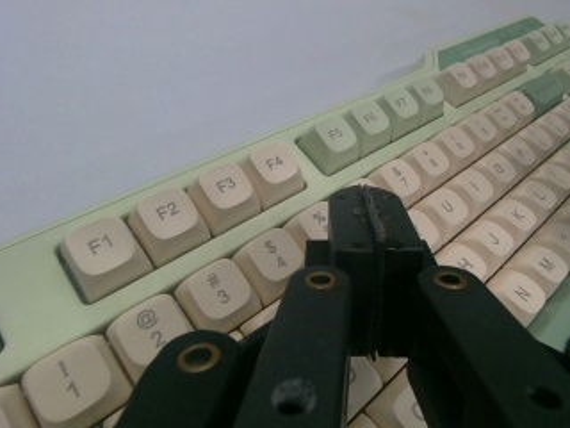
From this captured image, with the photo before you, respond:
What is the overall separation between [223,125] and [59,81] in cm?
8.1

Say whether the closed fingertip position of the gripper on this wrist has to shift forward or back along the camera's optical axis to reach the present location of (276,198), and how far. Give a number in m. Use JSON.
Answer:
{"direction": "forward", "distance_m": 0.020}

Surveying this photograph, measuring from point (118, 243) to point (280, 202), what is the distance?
2.02 inches

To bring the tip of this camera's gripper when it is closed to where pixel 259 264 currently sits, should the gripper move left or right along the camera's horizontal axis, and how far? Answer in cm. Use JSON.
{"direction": "left", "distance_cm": 2.7}

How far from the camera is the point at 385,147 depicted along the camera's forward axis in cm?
15.5

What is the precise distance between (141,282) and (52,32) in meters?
0.177

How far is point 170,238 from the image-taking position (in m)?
0.110

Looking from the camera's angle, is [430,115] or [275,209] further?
[430,115]

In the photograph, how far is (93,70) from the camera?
0.203m

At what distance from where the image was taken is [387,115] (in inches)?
6.24

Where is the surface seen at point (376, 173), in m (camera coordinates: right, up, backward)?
(0.033, 0.014, -0.137)

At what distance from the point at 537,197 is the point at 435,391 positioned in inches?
4.75

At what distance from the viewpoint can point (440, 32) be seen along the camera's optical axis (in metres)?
0.284

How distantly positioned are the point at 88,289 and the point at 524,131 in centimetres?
18.7

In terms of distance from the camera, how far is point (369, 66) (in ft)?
0.794

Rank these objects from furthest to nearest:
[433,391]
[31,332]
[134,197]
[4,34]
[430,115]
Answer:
[4,34], [430,115], [134,197], [31,332], [433,391]

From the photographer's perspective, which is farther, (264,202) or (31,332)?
(264,202)

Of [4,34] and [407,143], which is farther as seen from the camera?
[4,34]

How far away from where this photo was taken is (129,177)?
168 mm

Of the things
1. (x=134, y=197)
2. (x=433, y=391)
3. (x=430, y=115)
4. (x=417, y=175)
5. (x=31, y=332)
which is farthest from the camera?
(x=430, y=115)

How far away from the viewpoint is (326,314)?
6.3 cm

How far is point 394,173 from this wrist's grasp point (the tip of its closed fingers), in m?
0.038

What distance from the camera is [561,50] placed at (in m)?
0.229

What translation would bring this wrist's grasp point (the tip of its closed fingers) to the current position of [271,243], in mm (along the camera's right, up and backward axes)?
(-24, -7, -5)

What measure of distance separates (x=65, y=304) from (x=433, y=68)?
190 millimetres

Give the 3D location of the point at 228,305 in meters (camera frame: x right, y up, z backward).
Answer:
(-0.015, -0.024, -0.104)

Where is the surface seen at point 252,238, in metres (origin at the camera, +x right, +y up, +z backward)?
(-0.010, -0.007, -0.122)
